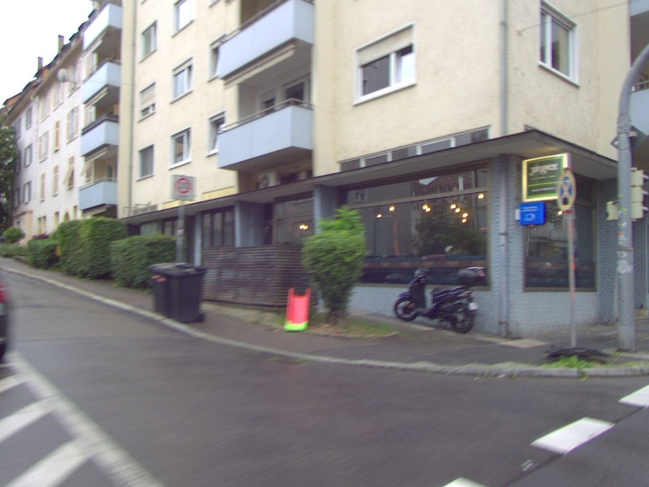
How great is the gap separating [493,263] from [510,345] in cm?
181

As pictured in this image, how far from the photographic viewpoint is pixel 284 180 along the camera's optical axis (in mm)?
15116

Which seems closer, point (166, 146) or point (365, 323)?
point (365, 323)

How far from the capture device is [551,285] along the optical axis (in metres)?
12.1

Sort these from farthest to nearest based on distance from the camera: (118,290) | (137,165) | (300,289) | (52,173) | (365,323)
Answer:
(52,173) > (137,165) > (118,290) > (300,289) > (365,323)

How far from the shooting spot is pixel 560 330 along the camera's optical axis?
11449 mm

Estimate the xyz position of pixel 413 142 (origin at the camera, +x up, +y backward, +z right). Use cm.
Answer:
(221, -1214, 197)

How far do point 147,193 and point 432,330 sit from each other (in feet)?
53.6

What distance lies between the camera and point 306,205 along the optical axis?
59.7 feet

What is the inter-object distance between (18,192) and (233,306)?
130 ft

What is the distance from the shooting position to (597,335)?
36.6 ft

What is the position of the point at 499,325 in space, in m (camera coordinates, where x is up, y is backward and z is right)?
(-1.52, -10.47, 3.32)

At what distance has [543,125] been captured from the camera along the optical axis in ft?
36.8

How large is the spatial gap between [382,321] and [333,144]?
515cm

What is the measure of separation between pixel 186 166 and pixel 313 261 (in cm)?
1209

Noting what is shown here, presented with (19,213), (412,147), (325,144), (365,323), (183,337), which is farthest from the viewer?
(19,213)

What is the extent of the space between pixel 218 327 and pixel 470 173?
7.14m

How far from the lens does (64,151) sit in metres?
32.3

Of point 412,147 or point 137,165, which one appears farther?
point 137,165

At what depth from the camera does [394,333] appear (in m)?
9.59

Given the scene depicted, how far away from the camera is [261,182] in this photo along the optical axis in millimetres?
15405

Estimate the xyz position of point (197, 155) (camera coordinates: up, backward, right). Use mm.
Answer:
(3241, -19400, -4877)
